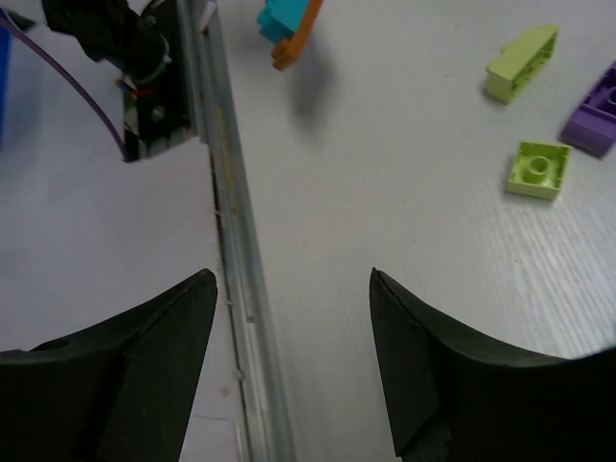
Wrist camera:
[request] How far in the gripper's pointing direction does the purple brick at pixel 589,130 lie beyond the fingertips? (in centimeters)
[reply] Roughly 12.9cm ahead of the tips.
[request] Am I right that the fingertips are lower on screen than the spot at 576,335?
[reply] No.
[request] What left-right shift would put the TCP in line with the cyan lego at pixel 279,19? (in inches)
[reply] About 0.6in left, I think.
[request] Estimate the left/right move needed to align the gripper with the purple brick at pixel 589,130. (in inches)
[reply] My estimate is 7.5in right.
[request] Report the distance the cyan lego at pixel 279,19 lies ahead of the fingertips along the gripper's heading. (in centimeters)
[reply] Around 19.8cm forward.
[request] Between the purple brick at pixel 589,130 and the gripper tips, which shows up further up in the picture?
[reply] The purple brick at pixel 589,130 is further up in the picture.
